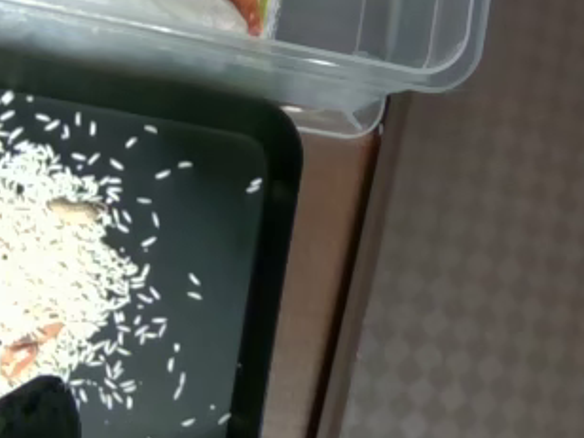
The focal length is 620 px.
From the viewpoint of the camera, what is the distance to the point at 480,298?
0.32 meters

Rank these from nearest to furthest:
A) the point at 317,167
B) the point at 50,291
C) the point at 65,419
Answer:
the point at 65,419 < the point at 50,291 < the point at 317,167

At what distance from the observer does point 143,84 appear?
287 mm

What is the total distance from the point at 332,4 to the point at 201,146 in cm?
10.0

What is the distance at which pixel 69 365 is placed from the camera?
0.29 m

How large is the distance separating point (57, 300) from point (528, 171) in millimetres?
249

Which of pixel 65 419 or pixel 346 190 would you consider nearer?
pixel 65 419

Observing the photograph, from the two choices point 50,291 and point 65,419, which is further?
point 50,291

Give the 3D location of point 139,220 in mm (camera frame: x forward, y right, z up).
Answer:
(297, -72, -1)

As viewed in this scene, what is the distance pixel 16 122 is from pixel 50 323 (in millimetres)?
94

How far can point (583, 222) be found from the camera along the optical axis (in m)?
0.34

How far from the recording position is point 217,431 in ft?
0.98

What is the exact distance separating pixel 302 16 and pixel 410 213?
0.12 metres

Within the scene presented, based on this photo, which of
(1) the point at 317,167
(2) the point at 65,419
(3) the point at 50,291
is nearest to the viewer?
(2) the point at 65,419

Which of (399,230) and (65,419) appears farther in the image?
(399,230)

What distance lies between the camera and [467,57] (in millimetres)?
216

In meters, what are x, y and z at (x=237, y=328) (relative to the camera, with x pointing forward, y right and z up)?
(0.303, -0.026, -0.053)

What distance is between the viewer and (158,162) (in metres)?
0.30

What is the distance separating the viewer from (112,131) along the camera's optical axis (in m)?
0.30

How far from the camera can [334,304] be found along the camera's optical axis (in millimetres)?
312

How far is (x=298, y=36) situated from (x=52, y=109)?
0.12m

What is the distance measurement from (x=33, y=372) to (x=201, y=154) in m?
0.12

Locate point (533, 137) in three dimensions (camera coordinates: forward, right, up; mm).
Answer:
(334, 135, 46)
